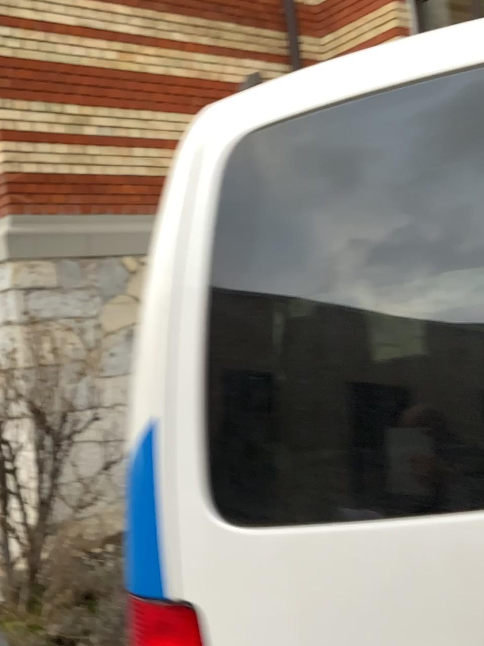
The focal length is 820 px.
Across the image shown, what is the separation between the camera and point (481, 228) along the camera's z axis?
1085mm

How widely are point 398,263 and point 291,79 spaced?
33cm

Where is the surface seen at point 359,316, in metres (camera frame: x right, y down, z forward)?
(0.16, -0.01, 1.09)

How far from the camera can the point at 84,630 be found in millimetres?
3648

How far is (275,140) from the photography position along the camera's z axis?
120cm

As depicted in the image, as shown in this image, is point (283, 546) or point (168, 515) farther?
point (168, 515)

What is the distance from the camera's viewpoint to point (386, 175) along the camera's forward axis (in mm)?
1132

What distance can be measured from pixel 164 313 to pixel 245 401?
0.19m

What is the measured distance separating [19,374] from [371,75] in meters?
2.82

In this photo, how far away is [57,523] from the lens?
4.12m

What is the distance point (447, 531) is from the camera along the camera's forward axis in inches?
39.8

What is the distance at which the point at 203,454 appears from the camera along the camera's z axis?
3.69 ft

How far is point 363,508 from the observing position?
1061 mm

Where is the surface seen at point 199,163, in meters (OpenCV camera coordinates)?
(-0.06, -0.24, 1.24)

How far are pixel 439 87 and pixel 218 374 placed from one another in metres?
0.50

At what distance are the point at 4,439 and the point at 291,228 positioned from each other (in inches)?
111

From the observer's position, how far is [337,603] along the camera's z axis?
1.05 m

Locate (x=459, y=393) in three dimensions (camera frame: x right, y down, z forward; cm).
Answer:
(27, 9, 103)

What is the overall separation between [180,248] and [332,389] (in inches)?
12.4
